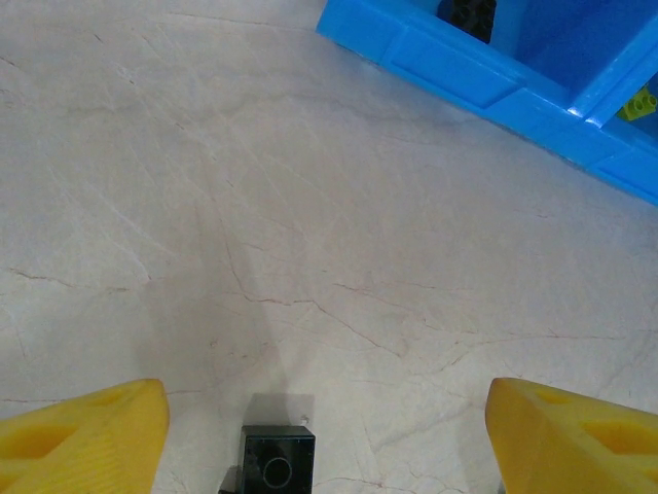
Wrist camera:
Say the depth of the black square brick @ <278, 461>.

About 17.9cm.

Depth of the spot at pixel <424, 397> from the viewer?

About 22.7cm.

Relative to the spot at pixel <389, 55>, how far back does the spot at pixel <549, 262> sit?

About 5.2cm.

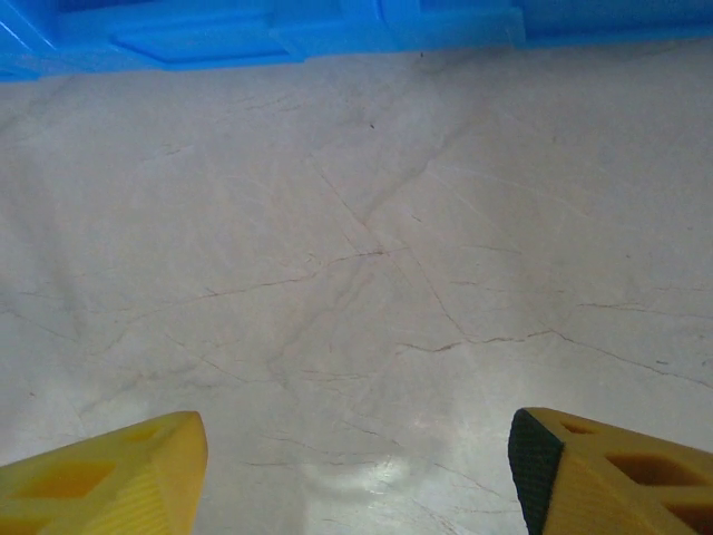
Say the depth of the containers @ <279, 33>.

About 15.3cm.

Depth of the spot at pixel <498, 202> from the viewer?

About 18.7cm.

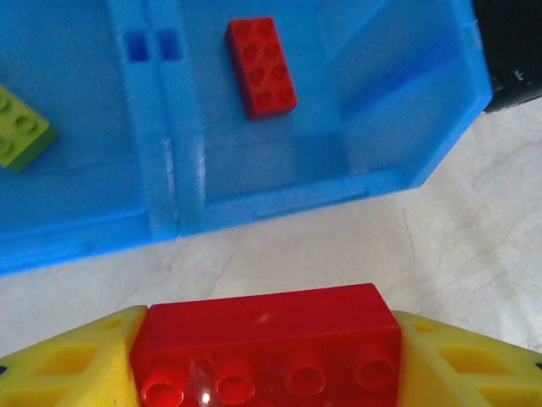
Say the depth of the red lego @ <267, 339>.

About 7.4cm.

Depth of the spot at pixel <234, 119> from the viewer?

About 23.1cm.

